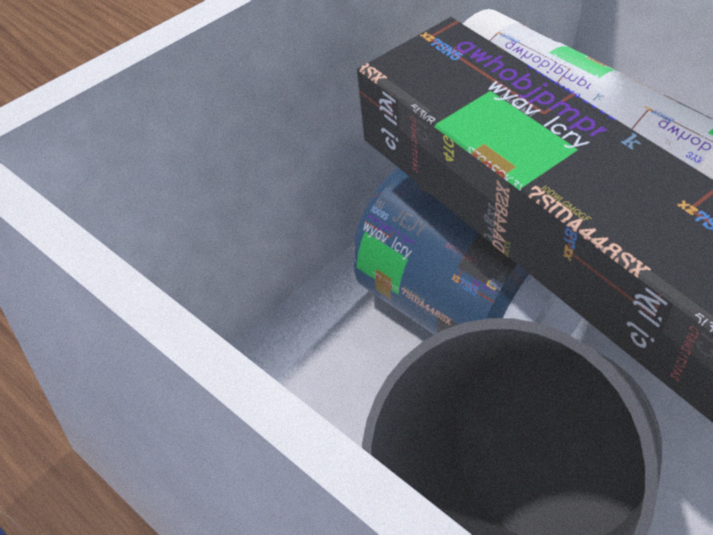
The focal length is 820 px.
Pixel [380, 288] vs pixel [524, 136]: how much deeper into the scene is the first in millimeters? Around 99 millimetres, I think.
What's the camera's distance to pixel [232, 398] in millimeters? 178 millimetres, roughly.
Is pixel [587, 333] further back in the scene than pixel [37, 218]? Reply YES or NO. YES.
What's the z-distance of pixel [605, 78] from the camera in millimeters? 333 millimetres or so.
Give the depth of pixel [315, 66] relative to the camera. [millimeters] Depth: 335 millimetres.
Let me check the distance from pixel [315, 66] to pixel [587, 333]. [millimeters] 185 millimetres
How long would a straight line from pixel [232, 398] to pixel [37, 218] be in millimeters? Roughly 79 millimetres in a straight line.
